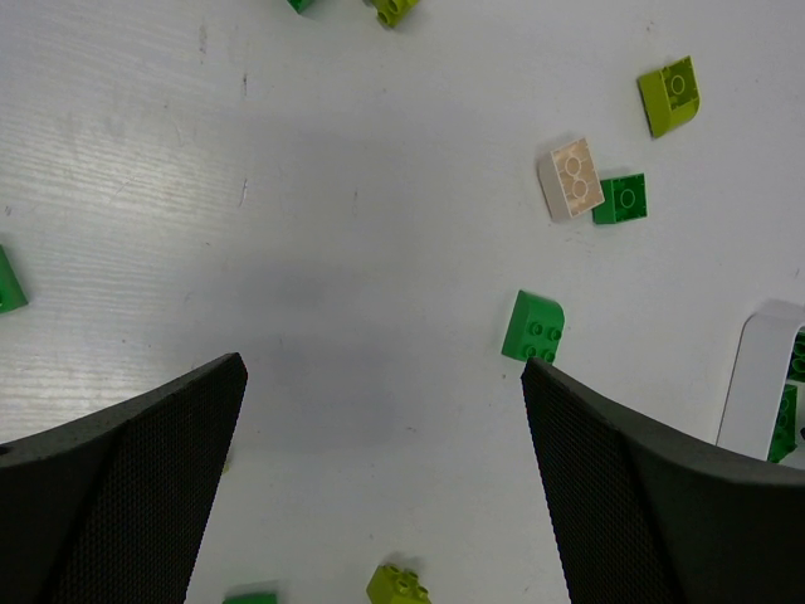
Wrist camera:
Which would be the incorrect pick if the instruction was 'take the one on the left in this view', the peach brick near x=569, y=180 or the yellow-green brick near x=399, y=585?
The peach brick.
If the green brick near x=535, y=325 were nudged away from the picture's centre line, which way would it travel, right or left?
Right.
If this picture were rotated 180 degrees, would the peach brick near x=569, y=180 end up to the right or left of the yellow-green brick near x=399, y=585?
Left.
If a printed copy of the photo were rotated by 180 degrees once, where would the green brick near x=535, y=325 be, left or right?
Left.
